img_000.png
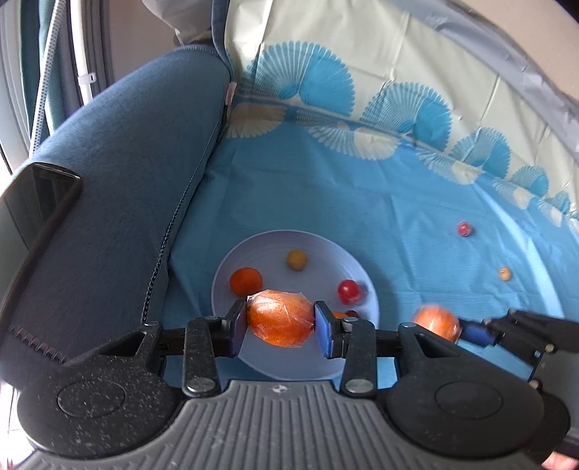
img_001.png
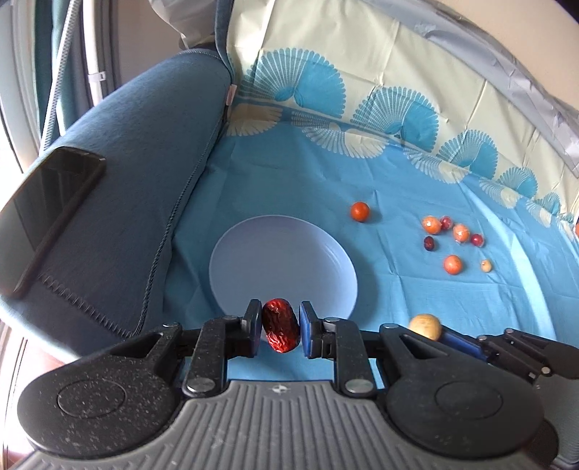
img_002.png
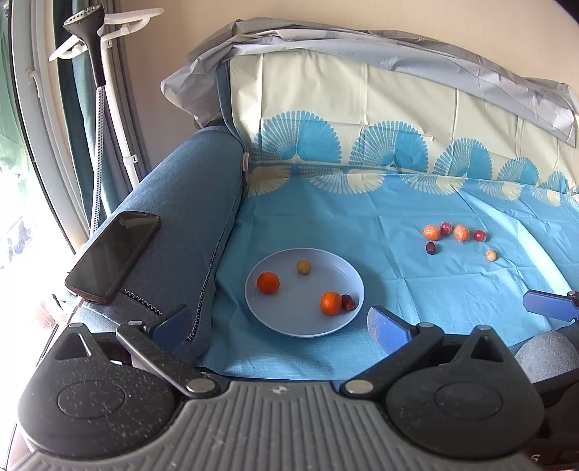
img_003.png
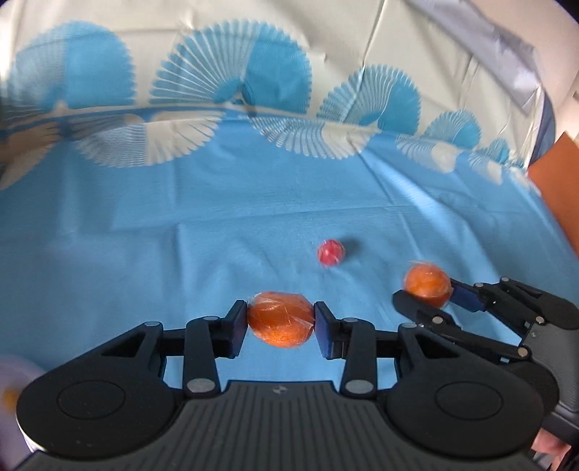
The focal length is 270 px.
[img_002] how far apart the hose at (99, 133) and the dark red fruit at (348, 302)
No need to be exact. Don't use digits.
seventy-seven centimetres
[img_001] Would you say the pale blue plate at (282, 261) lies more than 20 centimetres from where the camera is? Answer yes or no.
yes
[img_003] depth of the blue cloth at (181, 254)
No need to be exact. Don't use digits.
twenty-seven centimetres
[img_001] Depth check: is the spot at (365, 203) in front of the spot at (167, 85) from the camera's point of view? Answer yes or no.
no
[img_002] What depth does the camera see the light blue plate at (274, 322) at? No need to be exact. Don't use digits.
forty centimetres
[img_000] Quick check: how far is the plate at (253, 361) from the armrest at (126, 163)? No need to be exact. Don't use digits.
twenty-three centimetres
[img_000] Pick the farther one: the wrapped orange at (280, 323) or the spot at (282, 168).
the spot at (282, 168)
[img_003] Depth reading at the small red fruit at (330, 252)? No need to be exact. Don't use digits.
twenty-nine centimetres
